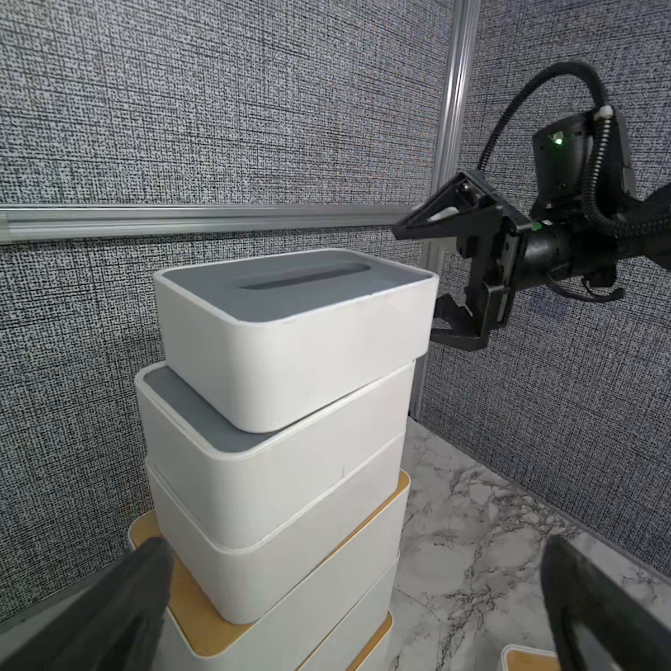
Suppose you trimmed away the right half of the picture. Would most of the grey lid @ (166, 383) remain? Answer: yes
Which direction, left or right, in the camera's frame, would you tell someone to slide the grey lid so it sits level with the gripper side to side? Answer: right
